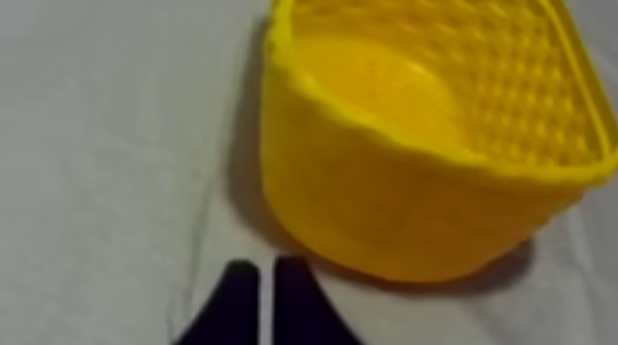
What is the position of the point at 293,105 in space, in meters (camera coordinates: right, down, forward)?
(-0.006, -0.027, 0.269)

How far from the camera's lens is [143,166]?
0.343m

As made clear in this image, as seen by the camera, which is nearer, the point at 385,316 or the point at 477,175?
the point at 477,175

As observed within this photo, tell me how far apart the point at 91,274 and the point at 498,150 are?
252 millimetres

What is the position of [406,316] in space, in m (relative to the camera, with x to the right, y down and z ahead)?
(0.049, 0.073, 0.333)

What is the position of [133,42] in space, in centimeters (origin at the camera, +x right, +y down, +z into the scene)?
(-10.8, -7.9, 40.2)

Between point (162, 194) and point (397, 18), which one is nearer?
point (162, 194)

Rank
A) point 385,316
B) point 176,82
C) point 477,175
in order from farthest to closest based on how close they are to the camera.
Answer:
point 176,82 > point 385,316 > point 477,175

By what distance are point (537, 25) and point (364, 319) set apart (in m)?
0.222

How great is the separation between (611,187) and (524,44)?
0.129 metres

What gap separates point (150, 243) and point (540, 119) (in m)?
0.231

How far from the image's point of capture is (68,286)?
0.285 m

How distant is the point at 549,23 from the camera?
402 mm

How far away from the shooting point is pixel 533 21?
0.415 metres

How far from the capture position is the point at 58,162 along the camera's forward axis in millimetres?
327

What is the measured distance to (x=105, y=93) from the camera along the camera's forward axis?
0.368m

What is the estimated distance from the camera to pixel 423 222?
294mm

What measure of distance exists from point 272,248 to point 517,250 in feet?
0.494

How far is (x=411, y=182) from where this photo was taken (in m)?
0.273

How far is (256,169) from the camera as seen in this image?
366mm

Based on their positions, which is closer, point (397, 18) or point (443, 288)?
point (443, 288)

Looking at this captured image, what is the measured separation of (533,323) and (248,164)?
181mm

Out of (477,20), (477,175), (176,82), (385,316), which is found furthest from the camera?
(477,20)
